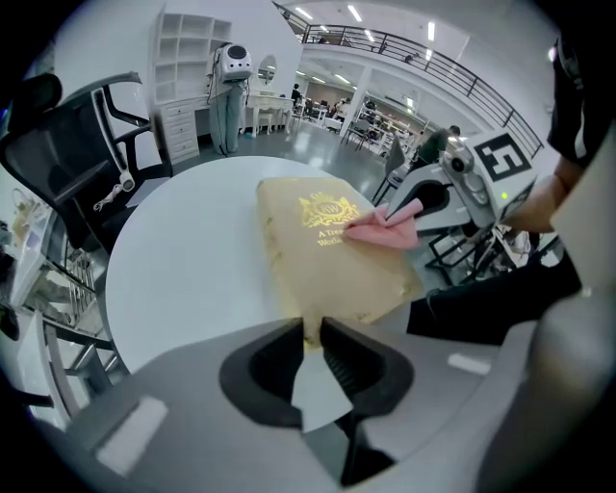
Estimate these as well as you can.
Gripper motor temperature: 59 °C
Operator: Seen from the camera, which is farther off, the spot at pixel x=216, y=177 or the book seen at x=327, y=254? Tell me briefly.
Robot: The spot at pixel x=216, y=177 is the farther one.
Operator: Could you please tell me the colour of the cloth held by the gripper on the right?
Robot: Pink
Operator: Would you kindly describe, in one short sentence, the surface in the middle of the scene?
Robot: It is a smooth, white, round tabletop.
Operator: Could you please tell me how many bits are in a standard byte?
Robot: Eight bits
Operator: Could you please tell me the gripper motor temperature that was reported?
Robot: 59 °C
Operator: how far is it the spot at pixel x=235, y=293 to the book seen at x=327, y=254
I need it in cm. Roughly is fine. Tell me briefly.
Robot: Around 11 centimetres.
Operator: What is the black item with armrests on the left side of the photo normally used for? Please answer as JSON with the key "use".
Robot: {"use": "sitting on"}
Operator: What's the distance from my viewpoint to the spot at pixel x=310, y=203? I need it in cm. Roughly is fine. Tell me briefly.
Robot: 19 centimetres.
